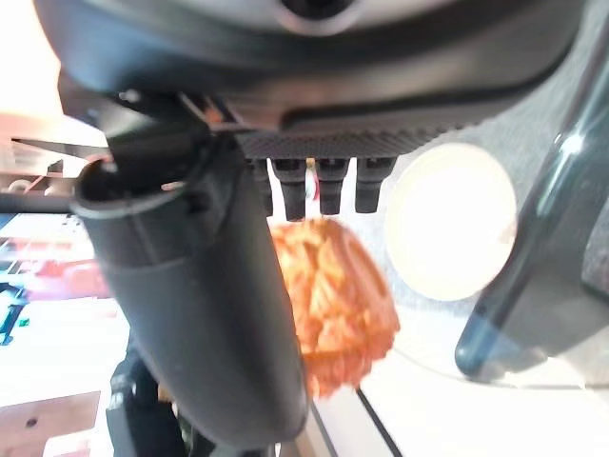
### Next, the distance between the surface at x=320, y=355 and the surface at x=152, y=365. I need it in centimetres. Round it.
About 5 cm, straight-line.

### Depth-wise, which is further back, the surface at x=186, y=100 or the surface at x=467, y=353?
The surface at x=467, y=353 is further away.

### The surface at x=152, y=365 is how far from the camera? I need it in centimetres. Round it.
About 6 cm.

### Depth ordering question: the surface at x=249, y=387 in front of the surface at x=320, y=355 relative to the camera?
yep

